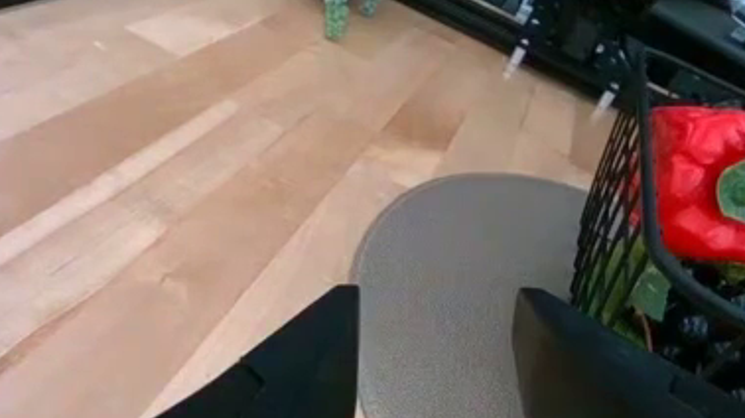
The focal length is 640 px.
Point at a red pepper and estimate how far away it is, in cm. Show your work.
Location: (734, 174)
Edge pixels: (731, 111), (731, 261)
Span in the image = 261 - 111 = 150 px
Real span ~ 6.7 cm
Depth = focal length * real span / span in the image = 640 * 6.7 / 150 = 28.6 cm
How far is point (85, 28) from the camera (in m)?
0.430
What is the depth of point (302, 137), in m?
0.427
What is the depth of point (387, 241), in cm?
36.8
